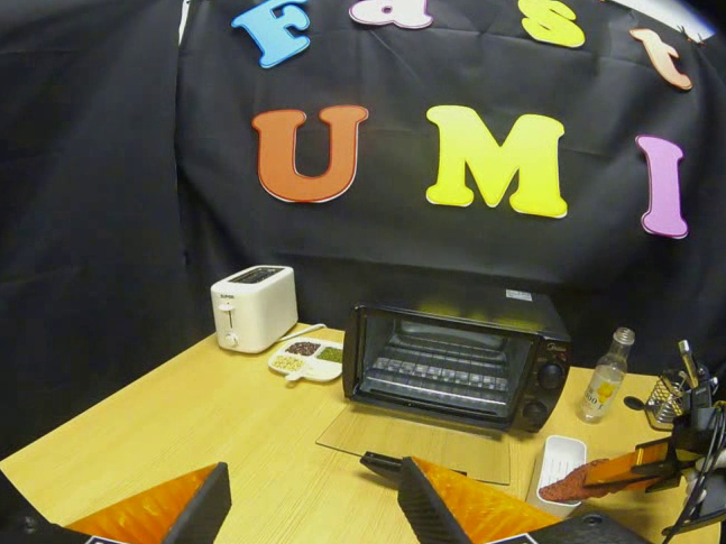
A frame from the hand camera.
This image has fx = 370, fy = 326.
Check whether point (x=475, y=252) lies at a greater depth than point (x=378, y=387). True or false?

true

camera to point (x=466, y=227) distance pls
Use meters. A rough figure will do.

~0.80 metres

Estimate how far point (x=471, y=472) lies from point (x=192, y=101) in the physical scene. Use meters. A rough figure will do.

~1.08 metres

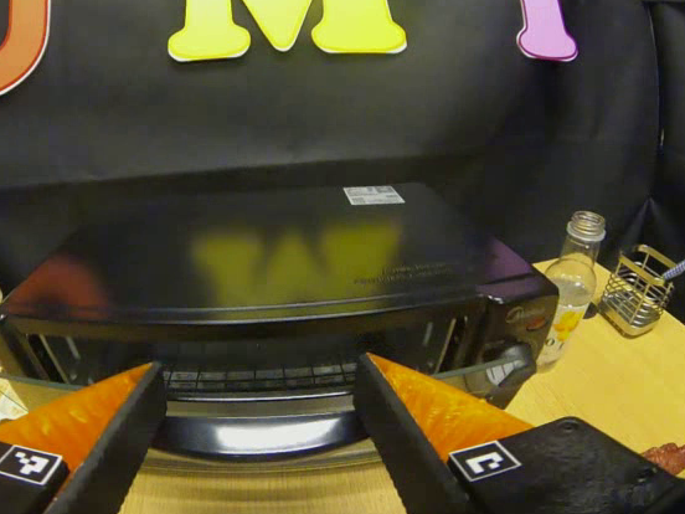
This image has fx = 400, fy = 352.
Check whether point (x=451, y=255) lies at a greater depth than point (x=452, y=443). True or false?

true

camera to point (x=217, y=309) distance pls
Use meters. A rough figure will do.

~0.18 metres

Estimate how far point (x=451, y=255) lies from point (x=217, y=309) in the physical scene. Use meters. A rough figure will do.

~0.14 metres

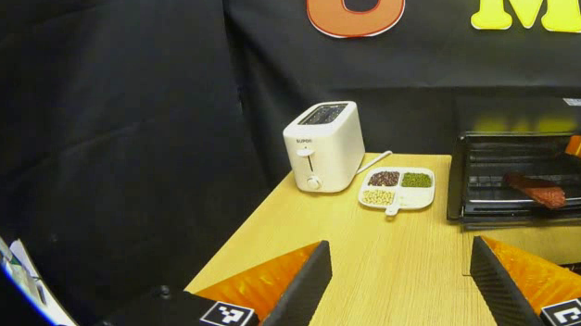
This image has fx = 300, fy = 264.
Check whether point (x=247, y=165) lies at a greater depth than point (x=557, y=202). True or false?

true

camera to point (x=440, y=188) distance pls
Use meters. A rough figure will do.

~0.53 metres

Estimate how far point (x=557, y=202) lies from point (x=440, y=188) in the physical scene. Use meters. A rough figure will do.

~0.24 metres

